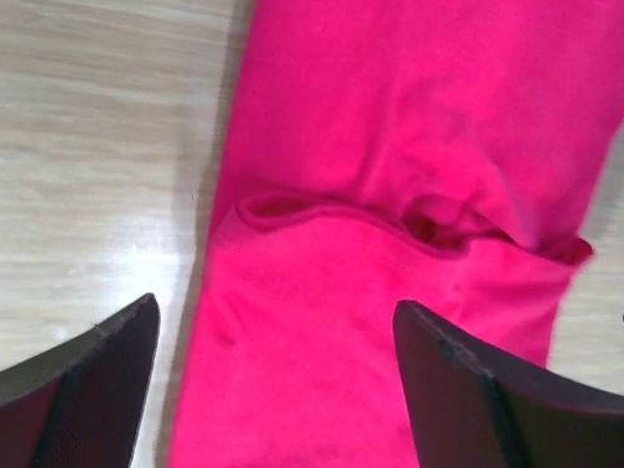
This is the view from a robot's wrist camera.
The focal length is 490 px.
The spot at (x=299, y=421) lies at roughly 28.1 cm from the camera.
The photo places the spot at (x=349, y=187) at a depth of 24.3 cm.
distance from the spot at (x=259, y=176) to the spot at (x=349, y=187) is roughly 4.7 cm
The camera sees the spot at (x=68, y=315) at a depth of 22.3 cm.
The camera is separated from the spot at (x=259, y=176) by 22.4 cm.
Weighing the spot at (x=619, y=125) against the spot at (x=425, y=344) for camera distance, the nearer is the spot at (x=425, y=344).
